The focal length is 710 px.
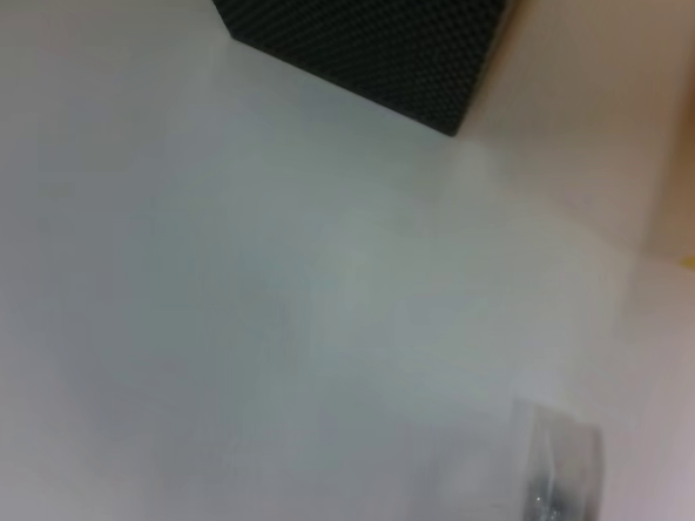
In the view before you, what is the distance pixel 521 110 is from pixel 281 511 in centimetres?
12.7

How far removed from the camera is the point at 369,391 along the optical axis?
0.19 meters

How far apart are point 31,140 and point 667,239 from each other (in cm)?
17.9

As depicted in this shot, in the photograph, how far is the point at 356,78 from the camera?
189 millimetres

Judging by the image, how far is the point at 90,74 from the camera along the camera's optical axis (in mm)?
205

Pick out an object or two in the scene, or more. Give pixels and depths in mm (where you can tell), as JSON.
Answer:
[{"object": "knife", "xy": [561, 476], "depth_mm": 188}, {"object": "mesh pen holder", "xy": [369, 36]}]

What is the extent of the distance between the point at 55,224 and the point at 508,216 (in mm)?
126

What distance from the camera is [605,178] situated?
0.643 ft

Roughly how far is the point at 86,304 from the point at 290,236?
6.0 cm

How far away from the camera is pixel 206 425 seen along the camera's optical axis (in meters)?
0.19

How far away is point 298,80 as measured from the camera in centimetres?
20.2

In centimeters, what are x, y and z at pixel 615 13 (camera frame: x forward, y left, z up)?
(20.1, -7.5, 6.9)

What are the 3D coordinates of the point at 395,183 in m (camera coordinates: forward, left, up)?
(0.198, -0.013, 0.022)

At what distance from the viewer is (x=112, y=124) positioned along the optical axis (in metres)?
0.20

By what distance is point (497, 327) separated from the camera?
0.19 metres
